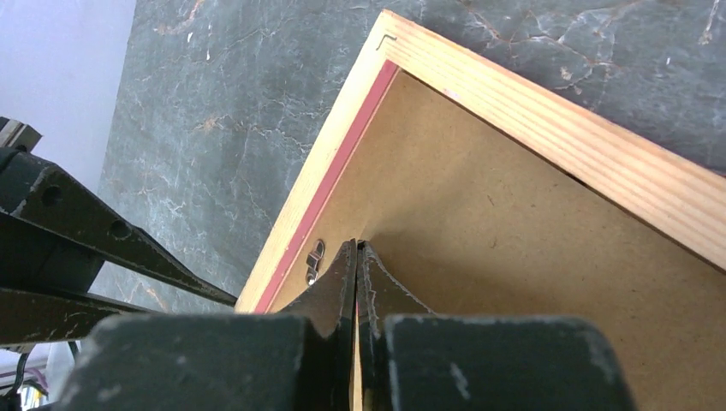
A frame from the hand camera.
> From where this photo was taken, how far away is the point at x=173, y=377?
approximately 3.1 cm
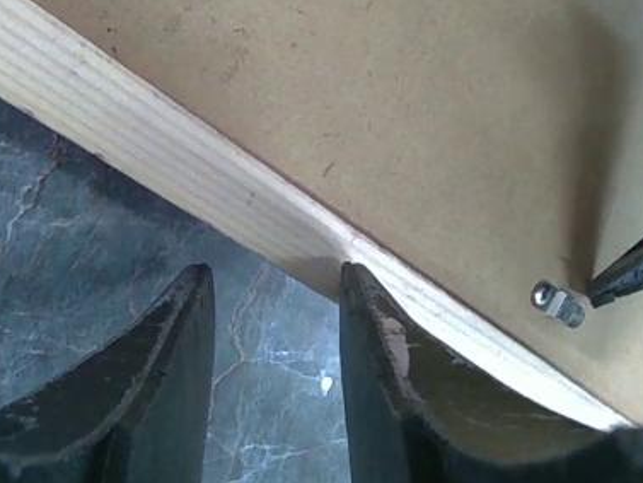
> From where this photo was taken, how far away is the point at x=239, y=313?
approximately 16.7 cm
